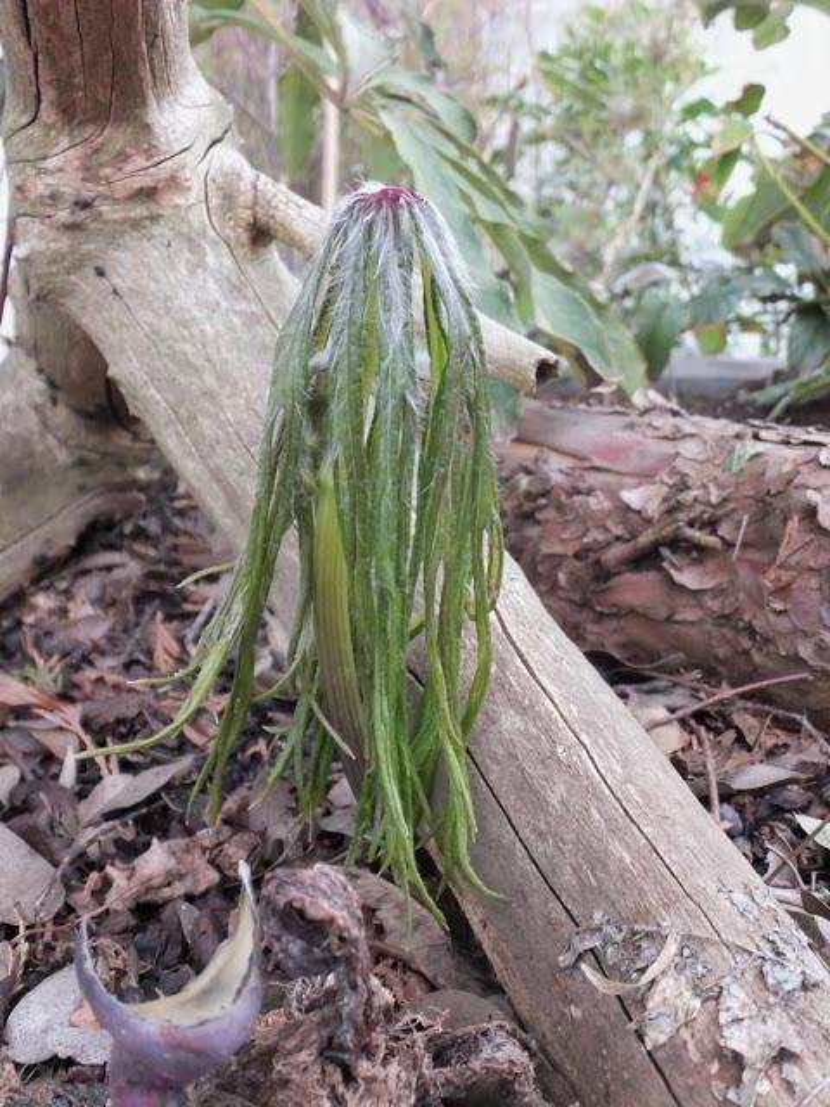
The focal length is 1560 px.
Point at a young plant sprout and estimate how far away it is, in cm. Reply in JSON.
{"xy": [376, 535], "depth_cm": 40.5}
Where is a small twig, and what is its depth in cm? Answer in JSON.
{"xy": [727, 696], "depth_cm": 56.4}
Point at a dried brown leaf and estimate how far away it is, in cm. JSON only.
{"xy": [161, 874], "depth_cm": 48.6}
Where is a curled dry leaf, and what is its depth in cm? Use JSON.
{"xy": [128, 789], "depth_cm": 53.4}
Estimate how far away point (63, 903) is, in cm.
49.1
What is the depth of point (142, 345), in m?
0.546
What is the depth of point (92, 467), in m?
0.704
